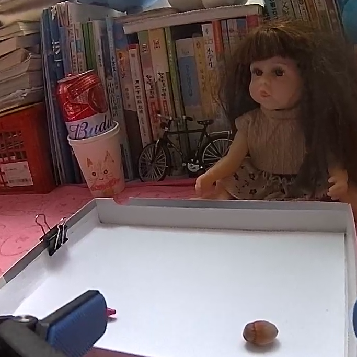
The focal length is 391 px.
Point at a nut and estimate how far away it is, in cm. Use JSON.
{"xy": [260, 332], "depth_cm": 26.3}
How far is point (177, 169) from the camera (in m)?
0.59
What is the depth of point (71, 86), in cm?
48.0
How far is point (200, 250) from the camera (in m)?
0.40
